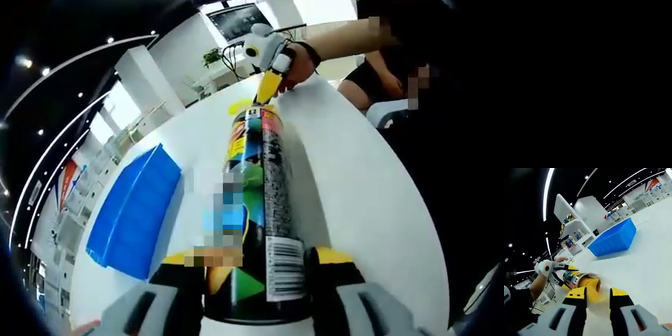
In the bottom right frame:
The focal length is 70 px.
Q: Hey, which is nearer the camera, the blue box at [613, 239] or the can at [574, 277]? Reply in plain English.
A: Of the two, the blue box at [613, 239] and the can at [574, 277], the one nearest the camera is the can.
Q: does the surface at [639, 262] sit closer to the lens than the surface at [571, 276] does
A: yes
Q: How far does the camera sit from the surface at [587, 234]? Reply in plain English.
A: The depth at the surface at [587, 234] is 1.333 m.
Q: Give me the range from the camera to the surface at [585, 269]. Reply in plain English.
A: The surface at [585, 269] sits 0.387 m from the camera.
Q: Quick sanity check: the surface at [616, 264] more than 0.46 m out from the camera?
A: no
